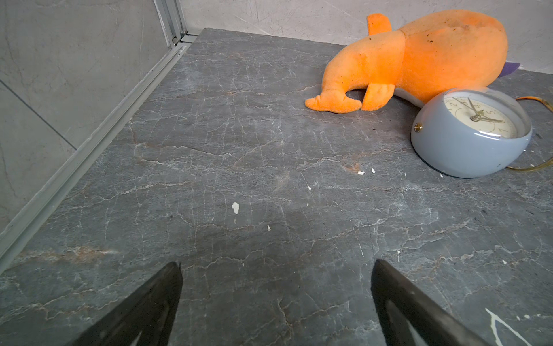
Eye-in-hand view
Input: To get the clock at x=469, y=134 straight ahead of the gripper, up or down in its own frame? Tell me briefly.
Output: It's up.
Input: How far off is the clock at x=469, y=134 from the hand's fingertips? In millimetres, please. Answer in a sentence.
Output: The gap from the gripper tips to the clock at x=469, y=134 is around 205 millimetres.
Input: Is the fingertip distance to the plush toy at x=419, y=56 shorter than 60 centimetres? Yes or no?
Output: yes
